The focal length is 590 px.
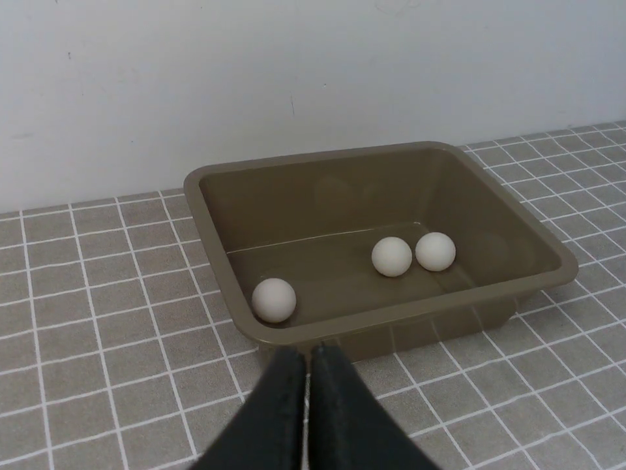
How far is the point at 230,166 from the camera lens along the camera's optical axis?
0.559 metres

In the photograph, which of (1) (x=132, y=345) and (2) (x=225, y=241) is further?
(2) (x=225, y=241)

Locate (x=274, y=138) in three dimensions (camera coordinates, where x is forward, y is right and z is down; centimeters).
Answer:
(68.8, -4.5, -11.2)

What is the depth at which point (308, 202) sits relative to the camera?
611mm

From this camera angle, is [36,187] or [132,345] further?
[36,187]

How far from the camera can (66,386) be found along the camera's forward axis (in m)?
0.456

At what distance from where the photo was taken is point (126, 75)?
1.854ft

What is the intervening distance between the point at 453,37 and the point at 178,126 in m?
0.339

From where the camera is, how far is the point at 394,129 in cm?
75.8

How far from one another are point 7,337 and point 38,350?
3.0 cm

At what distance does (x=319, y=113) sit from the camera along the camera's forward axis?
69.1 centimetres

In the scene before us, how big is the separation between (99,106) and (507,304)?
42.5 cm

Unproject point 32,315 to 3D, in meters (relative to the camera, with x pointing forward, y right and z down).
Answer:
(0.505, -0.242, 0.070)

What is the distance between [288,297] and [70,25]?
30.6 cm

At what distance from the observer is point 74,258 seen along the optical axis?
56.6cm

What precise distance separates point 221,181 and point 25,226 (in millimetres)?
212

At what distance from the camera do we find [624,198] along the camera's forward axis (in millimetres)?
809

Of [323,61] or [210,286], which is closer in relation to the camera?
[210,286]

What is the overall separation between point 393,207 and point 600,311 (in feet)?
0.786

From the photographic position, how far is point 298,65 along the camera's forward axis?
638 mm

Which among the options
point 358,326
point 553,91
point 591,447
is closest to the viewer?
point 358,326

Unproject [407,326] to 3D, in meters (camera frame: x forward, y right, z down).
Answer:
(0.483, 0.077, 0.075)

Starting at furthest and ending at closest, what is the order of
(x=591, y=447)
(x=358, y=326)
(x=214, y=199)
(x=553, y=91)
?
(x=553, y=91)
(x=214, y=199)
(x=591, y=447)
(x=358, y=326)
